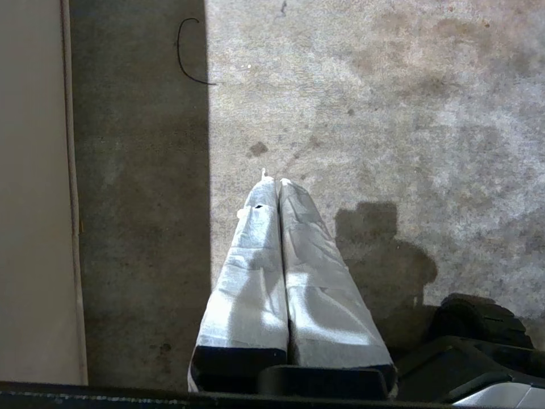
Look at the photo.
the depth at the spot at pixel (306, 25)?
That's 511 mm.
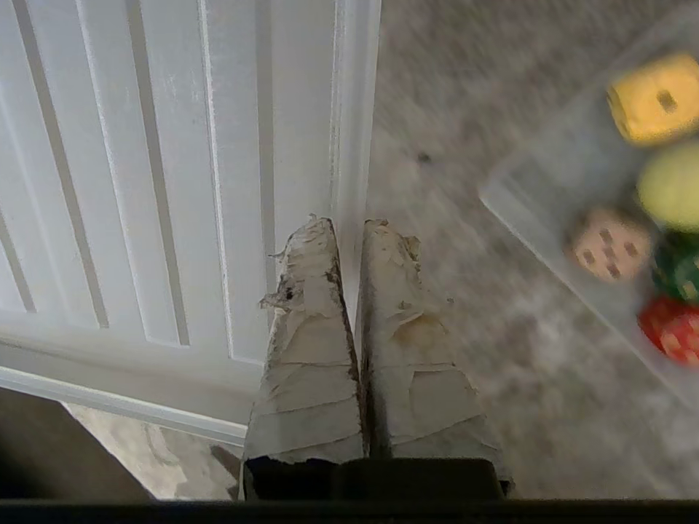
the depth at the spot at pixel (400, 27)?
That's 427 mm.
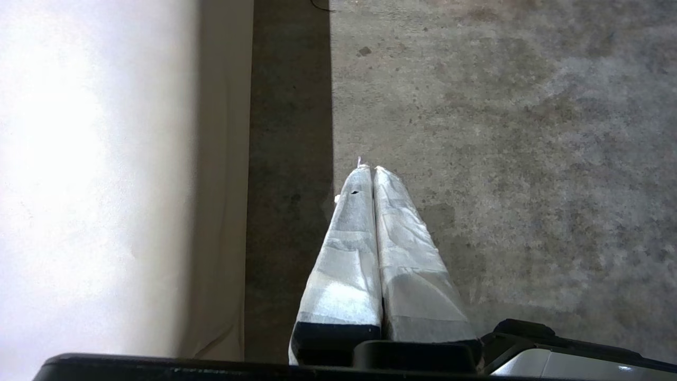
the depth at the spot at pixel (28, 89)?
That's 198 mm.
